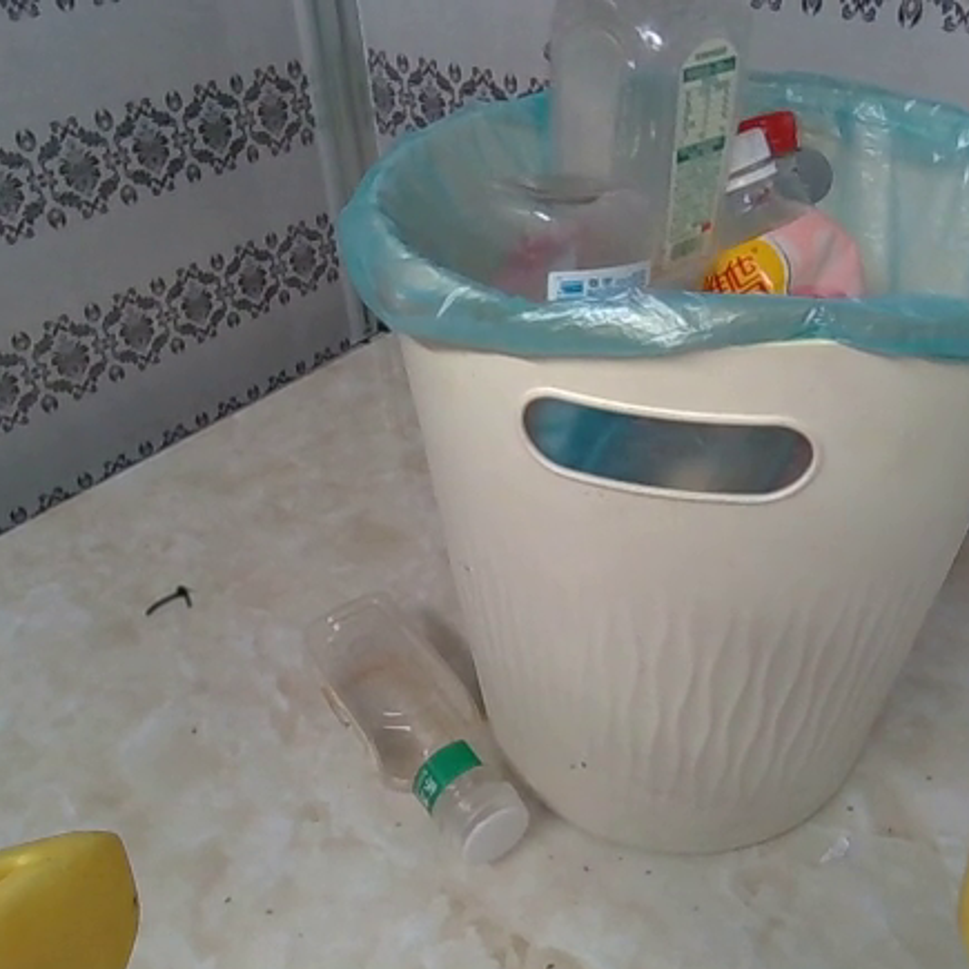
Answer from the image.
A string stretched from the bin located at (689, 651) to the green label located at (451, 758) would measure 15.9 centimeters.
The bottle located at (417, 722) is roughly 5.9 centimeters across.
